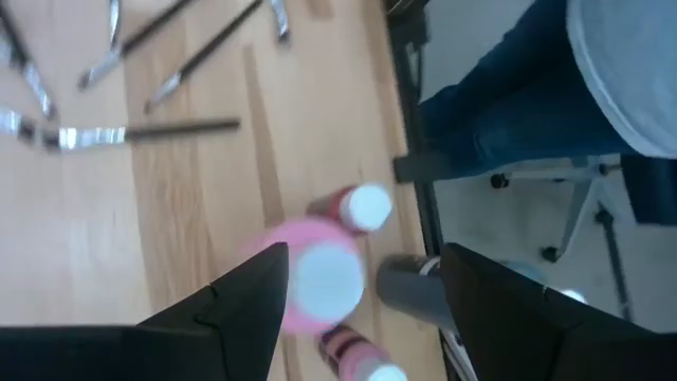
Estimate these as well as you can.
To aim at the white cap @ (326, 277), where should the TCP go, across and up or down? No need to be exact.
left: 15 millimetres and down: 15 millimetres
How far does the white cap @ (326, 277) lie from the point of view of this shot?
(1) 193 millimetres (2) 123 millimetres (3) 78 millimetres
(2)
